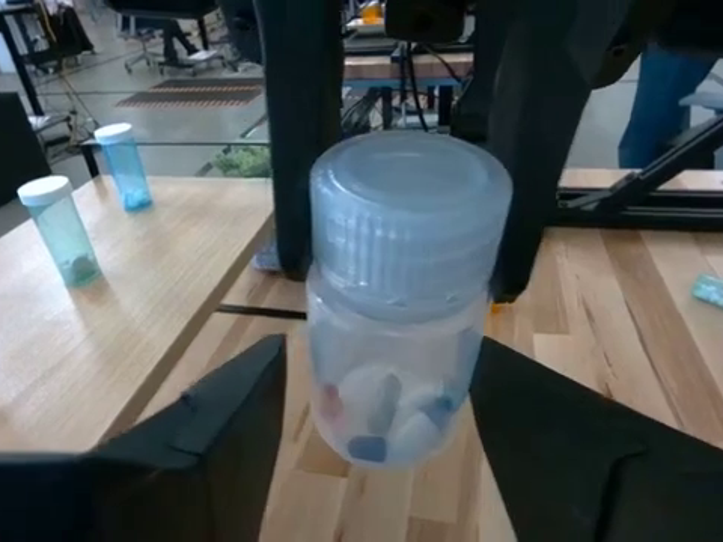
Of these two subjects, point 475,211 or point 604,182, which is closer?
point 475,211

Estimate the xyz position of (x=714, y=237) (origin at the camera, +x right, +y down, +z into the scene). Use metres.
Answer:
(0.398, -0.038, 0.561)

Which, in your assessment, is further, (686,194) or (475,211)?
(686,194)

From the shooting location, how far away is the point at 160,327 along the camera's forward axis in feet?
0.822

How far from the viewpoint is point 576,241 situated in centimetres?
57.3

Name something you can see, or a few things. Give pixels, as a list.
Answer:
- clear white-capped bottle (407, 318)

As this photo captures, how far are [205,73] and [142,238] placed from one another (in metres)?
5.457

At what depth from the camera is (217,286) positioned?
0.920 ft

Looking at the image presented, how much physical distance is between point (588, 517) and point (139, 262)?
0.298 metres

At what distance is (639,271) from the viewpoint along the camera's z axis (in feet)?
1.688

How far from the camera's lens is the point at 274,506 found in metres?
0.319

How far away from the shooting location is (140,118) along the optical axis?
402.4 centimetres

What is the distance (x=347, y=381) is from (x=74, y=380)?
0.184 meters

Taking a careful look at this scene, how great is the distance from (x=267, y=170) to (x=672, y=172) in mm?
435

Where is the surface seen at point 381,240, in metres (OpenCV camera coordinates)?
(0.003, -0.005, 0.075)

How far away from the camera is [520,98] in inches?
3.46

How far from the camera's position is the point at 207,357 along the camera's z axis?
0.442 metres
